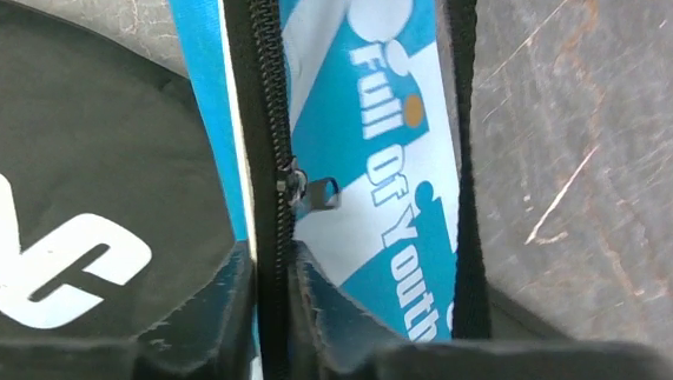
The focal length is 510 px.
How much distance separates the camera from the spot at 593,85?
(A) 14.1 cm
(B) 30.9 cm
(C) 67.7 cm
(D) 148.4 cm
B
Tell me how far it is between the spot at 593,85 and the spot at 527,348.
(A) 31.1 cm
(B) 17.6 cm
A
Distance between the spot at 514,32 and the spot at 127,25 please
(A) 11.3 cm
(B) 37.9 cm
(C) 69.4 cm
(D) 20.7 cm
D
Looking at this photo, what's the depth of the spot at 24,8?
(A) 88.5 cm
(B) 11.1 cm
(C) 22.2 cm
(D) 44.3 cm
C
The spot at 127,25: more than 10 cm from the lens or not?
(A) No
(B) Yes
B
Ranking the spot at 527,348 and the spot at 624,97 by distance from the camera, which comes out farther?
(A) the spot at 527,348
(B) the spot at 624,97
B
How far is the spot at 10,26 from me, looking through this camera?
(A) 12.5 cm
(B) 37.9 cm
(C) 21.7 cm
C
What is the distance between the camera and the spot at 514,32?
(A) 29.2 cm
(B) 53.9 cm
A
